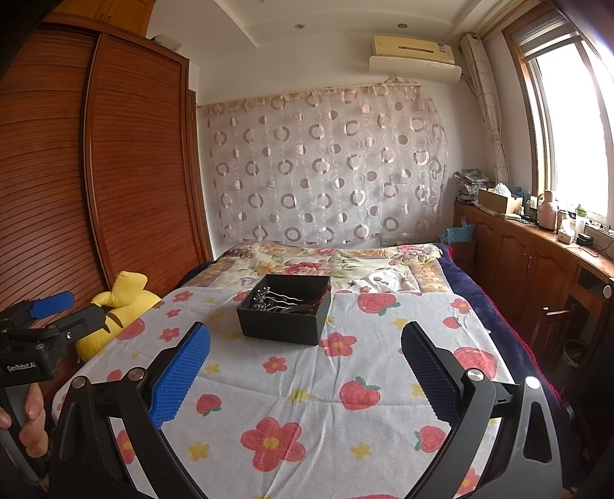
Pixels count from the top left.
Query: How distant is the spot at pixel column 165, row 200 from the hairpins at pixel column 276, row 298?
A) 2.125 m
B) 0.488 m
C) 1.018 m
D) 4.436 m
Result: C
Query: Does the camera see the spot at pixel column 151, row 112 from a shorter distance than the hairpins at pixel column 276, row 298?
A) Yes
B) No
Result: B
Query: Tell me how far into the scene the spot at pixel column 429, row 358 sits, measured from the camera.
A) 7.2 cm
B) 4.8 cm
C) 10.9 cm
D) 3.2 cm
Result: A
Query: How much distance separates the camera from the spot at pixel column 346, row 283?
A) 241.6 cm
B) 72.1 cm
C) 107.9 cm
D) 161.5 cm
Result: C
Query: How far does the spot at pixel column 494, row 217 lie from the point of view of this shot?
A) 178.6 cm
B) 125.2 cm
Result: B
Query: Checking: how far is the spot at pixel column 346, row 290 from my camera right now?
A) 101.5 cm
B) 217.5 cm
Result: A
